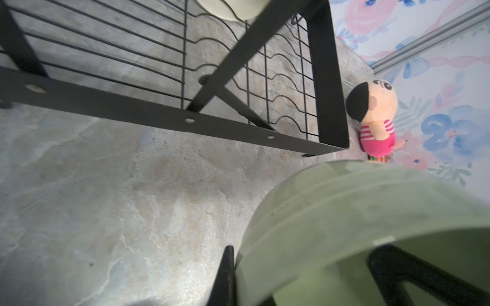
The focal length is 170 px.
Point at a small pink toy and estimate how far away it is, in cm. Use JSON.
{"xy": [371, 103], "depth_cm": 38.5}
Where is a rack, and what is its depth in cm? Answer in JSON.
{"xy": [87, 49], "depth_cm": 16.8}
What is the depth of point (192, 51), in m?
0.226
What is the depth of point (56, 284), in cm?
13.5
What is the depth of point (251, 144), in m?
0.260
